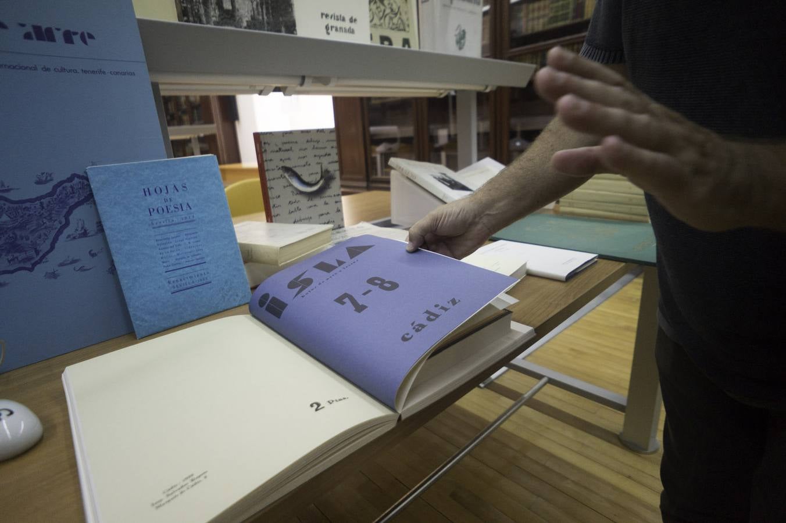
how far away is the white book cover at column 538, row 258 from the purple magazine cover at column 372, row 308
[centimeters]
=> 37.8
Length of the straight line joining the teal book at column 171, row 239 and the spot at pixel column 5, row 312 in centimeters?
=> 19.1
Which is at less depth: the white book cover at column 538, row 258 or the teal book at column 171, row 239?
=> teal book
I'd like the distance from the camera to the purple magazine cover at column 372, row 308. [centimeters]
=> 51.6
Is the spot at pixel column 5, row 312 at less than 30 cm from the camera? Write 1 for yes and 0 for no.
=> 0
